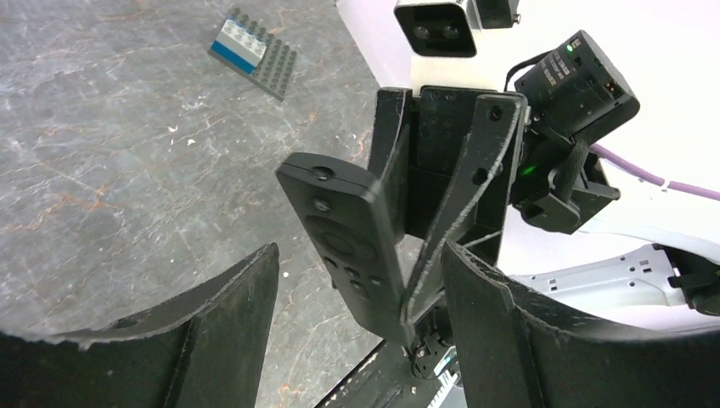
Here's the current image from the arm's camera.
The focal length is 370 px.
I need to know whether the slim black plastic remote is less than 1 inch from the hand's fingertips. Return a boolean.

false

